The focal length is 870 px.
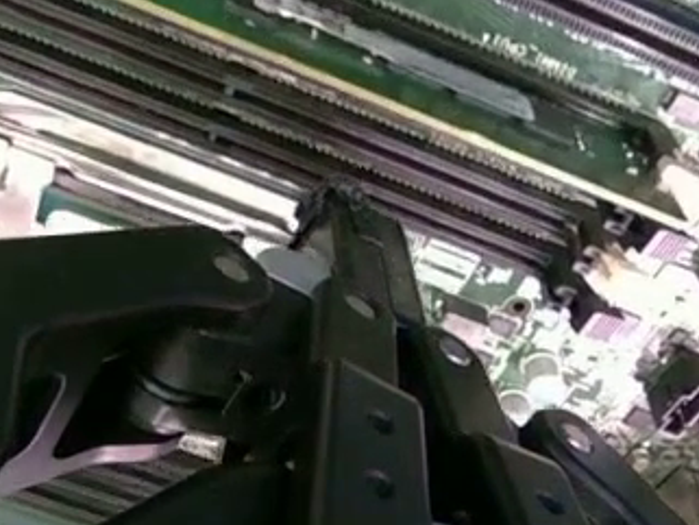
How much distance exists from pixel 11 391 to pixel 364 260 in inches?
2.89

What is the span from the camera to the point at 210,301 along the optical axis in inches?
4.03

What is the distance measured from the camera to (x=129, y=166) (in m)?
0.171

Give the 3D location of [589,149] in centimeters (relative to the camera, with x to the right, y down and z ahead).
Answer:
(3.8, -1.8, 14.3)

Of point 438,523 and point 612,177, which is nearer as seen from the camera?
point 438,523

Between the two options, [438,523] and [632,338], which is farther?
[632,338]

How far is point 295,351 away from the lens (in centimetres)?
11.1

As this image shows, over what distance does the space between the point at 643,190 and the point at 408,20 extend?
49 mm

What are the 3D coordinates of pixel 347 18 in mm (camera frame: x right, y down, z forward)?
(-1, -40, 144)

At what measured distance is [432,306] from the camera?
0.188m

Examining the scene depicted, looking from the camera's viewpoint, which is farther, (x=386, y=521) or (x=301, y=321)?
(x=301, y=321)

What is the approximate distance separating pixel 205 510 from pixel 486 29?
105mm

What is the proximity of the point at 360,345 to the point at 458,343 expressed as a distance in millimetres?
29

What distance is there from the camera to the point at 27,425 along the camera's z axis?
91mm

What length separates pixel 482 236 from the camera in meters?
0.172

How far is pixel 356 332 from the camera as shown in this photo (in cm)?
11.2

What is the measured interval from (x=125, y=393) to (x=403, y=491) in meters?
0.041

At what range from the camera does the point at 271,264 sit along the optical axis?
5.09 inches

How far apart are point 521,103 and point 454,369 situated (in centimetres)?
4.9

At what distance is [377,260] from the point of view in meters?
0.142

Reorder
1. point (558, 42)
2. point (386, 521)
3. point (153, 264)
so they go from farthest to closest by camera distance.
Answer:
point (558, 42), point (153, 264), point (386, 521)

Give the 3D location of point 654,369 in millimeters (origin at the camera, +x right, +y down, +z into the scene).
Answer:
(68, 24, 197)

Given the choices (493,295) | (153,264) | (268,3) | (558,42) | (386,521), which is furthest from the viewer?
(493,295)
